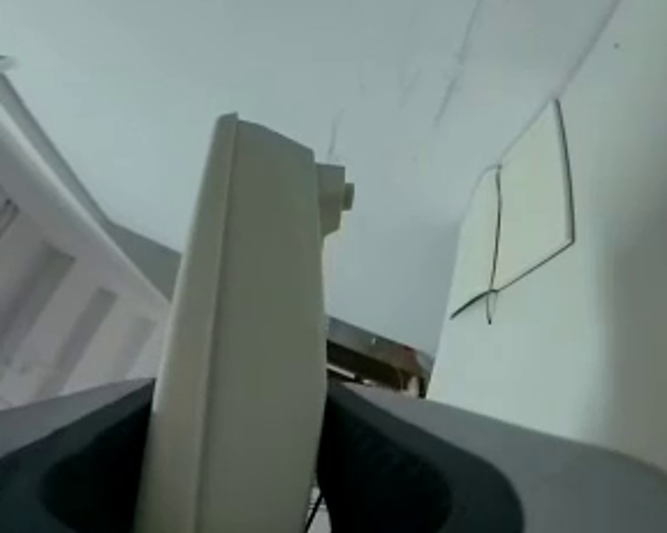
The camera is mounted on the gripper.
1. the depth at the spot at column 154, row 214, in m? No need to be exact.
1.31 m
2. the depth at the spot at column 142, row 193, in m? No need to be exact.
1.16 m
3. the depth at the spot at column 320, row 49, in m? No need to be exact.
0.46 m
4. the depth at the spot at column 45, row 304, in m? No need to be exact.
2.97 m
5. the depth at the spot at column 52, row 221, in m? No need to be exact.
2.23 m
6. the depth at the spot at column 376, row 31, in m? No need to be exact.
0.41 m
